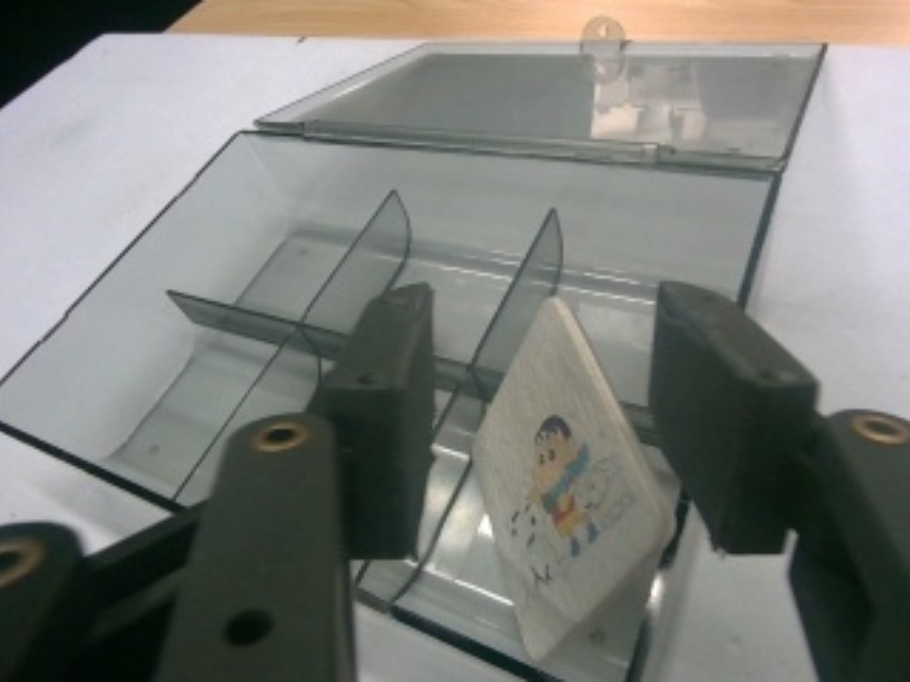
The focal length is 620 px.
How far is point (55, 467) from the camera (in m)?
0.206
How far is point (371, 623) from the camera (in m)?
0.150
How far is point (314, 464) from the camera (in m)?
0.068
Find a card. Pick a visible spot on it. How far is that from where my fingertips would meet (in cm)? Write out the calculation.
Where the fingertips would meet: at (548, 376), depth ≈ 11.2 cm
Card: at (573, 498), depth ≈ 11.7 cm
Forward = object depth − fingertip depth = 11.7 − 11.2 = 0.5 cm
Right of the fingertips ≈ 0.5 cm
Down from the fingertips ≈ 2.3 cm
Total distance = √(forward² + right² + down²) = √(0.5² + 0.5² + 2.3²) = 2.4 cm
